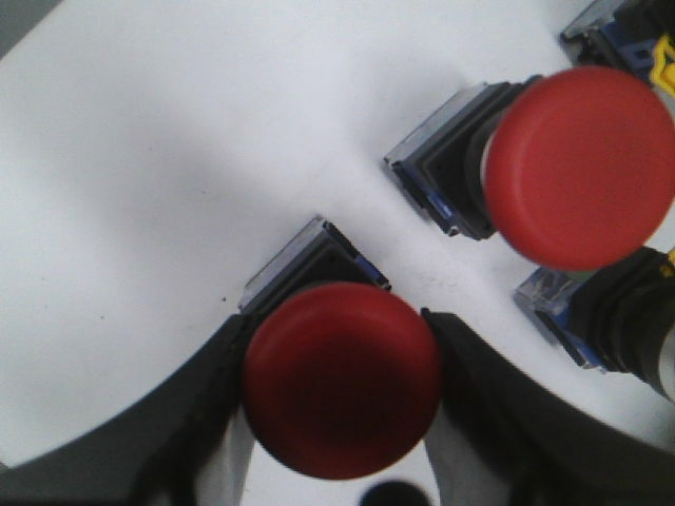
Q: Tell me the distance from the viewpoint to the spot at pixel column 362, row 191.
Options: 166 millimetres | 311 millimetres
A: 166 millimetres
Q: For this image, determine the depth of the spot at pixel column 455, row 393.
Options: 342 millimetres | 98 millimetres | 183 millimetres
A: 98 millimetres
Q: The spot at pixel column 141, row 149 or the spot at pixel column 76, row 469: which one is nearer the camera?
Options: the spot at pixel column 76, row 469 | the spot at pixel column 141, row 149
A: the spot at pixel column 76, row 469
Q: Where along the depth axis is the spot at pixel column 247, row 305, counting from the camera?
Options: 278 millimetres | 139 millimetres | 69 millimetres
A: 139 millimetres
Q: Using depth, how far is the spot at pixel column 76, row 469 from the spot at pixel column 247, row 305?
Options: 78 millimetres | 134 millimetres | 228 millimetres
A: 78 millimetres
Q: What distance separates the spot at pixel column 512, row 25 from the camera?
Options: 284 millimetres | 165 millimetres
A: 165 millimetres
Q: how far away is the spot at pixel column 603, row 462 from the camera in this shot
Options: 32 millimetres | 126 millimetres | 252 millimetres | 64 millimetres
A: 64 millimetres
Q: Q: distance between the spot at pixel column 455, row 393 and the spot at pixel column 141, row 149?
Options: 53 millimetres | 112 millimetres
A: 112 millimetres
